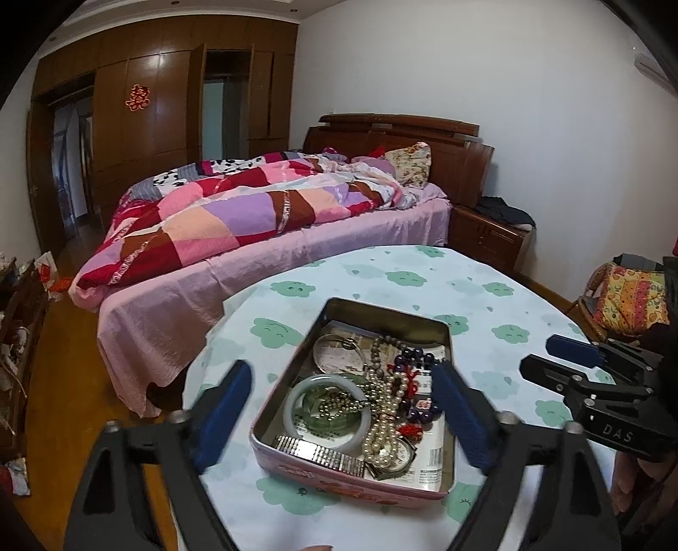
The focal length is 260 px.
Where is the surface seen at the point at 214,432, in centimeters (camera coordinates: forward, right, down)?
(7.1, -4.3, 4.7)

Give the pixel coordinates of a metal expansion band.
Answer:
(321,454)

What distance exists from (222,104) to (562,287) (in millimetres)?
4571

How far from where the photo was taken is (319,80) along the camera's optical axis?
7.774ft

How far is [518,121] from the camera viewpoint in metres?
1.211

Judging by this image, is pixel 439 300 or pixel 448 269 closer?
pixel 439 300

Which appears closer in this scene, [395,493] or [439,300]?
[395,493]

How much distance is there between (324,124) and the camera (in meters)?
2.613

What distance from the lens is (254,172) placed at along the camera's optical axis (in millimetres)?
1111

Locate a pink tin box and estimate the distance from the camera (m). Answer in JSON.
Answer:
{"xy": [339, 479], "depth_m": 0.137}

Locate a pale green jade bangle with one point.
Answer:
(326, 402)

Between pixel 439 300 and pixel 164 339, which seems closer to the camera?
pixel 439 300

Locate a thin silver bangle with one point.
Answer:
[339, 354]

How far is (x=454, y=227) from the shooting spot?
62.58 inches

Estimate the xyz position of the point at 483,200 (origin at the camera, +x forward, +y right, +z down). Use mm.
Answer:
(1567, 1002, -650)

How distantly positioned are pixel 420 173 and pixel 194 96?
2557 millimetres

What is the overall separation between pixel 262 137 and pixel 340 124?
118.4cm

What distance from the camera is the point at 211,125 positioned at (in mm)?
2875

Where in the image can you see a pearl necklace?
[383, 424]

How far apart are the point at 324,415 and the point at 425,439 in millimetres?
96

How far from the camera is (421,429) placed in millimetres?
206

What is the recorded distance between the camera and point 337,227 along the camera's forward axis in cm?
106.6
